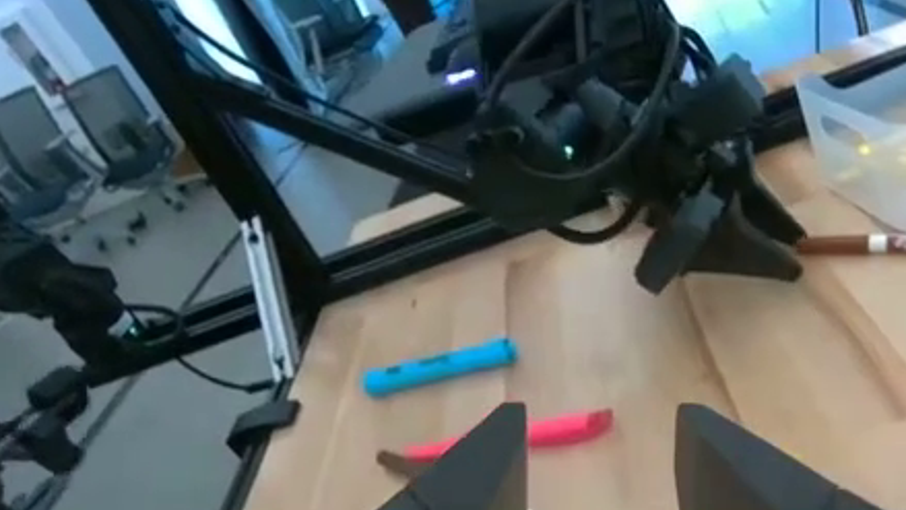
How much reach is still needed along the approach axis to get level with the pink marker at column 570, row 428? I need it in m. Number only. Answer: 0.248
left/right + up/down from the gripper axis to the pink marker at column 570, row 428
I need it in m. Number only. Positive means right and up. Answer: 0.005, -0.143
